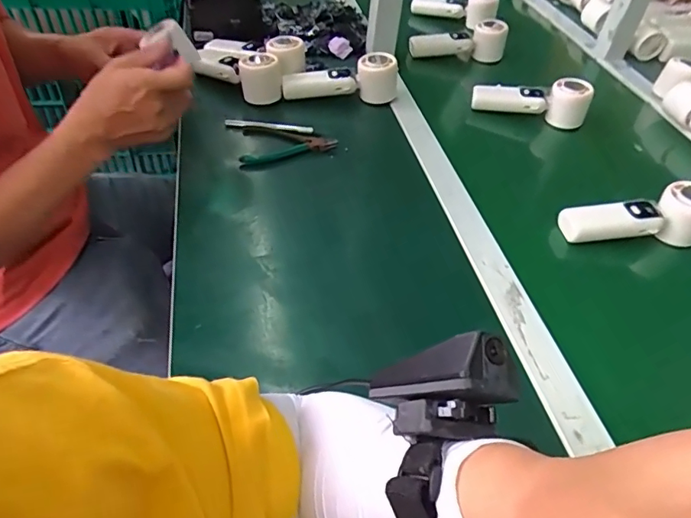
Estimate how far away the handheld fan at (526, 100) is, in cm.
76.7
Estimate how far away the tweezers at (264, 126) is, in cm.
68.7
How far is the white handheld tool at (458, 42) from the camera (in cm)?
88.3
